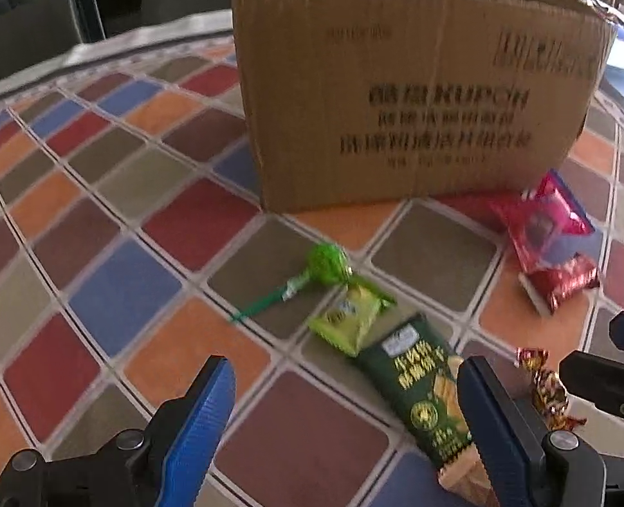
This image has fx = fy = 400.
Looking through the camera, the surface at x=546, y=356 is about 18 cm away.
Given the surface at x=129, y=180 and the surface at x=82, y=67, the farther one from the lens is the surface at x=82, y=67.
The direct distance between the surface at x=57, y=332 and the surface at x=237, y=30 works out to 21 cm.
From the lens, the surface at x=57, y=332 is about 22 cm away.
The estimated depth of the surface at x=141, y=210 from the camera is 28 cm.
